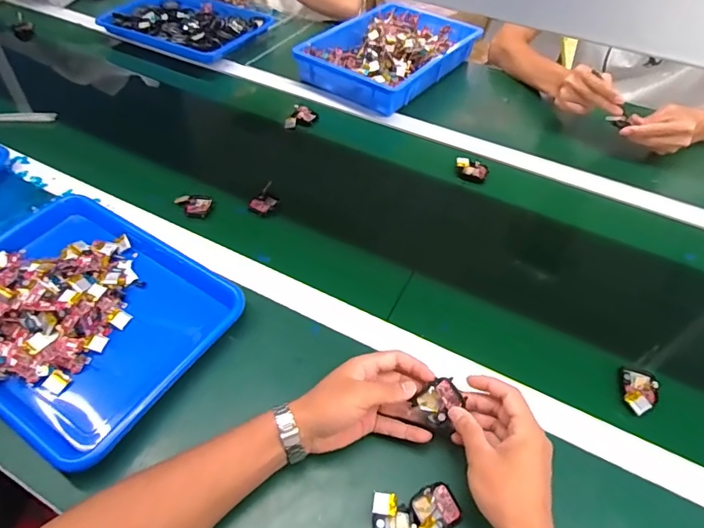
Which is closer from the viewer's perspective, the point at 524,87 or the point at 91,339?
the point at 91,339

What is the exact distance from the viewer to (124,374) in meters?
0.502

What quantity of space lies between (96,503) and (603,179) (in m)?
0.864

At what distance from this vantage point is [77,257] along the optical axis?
0.576m

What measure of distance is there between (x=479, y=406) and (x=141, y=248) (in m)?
0.458

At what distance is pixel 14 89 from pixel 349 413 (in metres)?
1.547

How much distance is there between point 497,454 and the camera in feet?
1.280

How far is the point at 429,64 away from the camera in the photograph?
873 millimetres

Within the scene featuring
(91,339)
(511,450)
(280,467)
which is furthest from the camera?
(91,339)

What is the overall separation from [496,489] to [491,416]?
76 millimetres

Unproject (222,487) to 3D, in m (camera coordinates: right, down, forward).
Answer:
(-0.111, 0.191, 0.393)

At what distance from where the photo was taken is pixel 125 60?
1050 millimetres

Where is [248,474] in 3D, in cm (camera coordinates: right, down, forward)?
(-9.1, 18.5, 40.4)

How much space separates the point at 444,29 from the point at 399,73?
0.230m

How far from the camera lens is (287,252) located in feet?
2.047

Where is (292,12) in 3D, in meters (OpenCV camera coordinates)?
(-0.151, -0.634, 1.165)

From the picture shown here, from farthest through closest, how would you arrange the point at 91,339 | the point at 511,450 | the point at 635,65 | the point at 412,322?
the point at 635,65
the point at 412,322
the point at 91,339
the point at 511,450

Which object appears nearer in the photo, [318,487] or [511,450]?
[511,450]

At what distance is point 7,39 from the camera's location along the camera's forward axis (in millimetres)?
1208

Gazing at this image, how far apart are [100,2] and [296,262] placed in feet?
3.192

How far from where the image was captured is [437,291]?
24.40 inches

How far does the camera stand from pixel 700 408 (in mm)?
511

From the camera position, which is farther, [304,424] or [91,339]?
[91,339]
